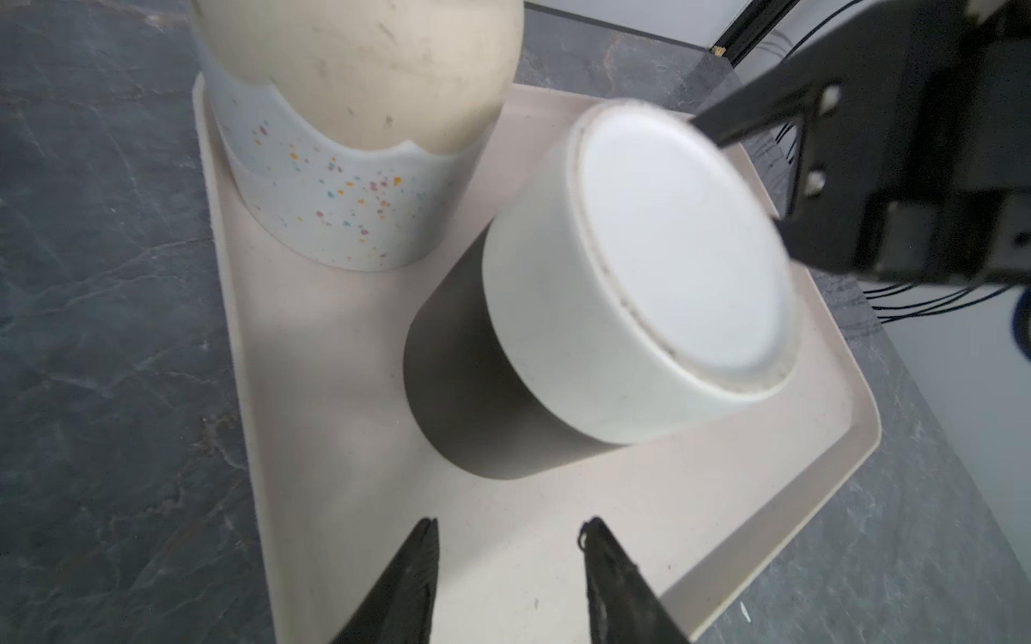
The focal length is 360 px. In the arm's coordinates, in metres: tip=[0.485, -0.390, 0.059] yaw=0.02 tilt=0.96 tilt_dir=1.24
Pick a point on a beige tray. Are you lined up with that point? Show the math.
Beige tray: at (703, 499)
Going straight down, the gripper lands at: (453, 525)
Error right in the picture ≈ 0.133 m
Error up in the picture ≈ 0.006 m
Picture right, in the arm's axes = (cos(yaw), sin(yaw)) = (cos(0.02), sin(0.02)) = (1.000, 0.020)
Picture up, in the arm's axes = (-sin(yaw), cos(yaw)) = (-0.020, 1.000)
Move = error right × picture right + error up × picture up = 0.133 × (1.000, 0.020) + 0.006 × (-0.020, 1.000) = (0.133, 0.009) m
Target = tip + move = (0.485, -0.390) + (0.133, 0.009) = (0.618, -0.381) m
Distance to move = √(0.133² + 0.009²) = 0.133 m
Lined up (within 0.02 m)? 0.133 ≥ 0.02, so no
